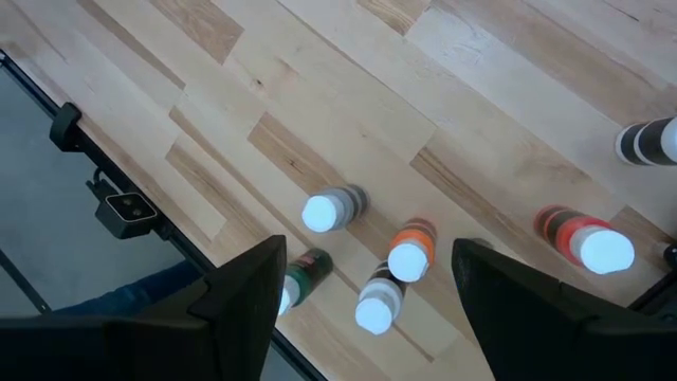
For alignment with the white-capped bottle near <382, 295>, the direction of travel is right.
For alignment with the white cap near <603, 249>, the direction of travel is right.
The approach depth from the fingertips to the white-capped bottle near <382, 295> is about 11.3 cm.
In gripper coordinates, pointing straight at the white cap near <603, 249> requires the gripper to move down.
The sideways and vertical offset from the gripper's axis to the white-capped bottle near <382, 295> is 2.1 cm right and 10.4 cm down.
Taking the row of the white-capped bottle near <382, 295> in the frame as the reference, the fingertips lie above it.
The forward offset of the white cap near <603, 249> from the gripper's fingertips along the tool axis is 8.0 cm.
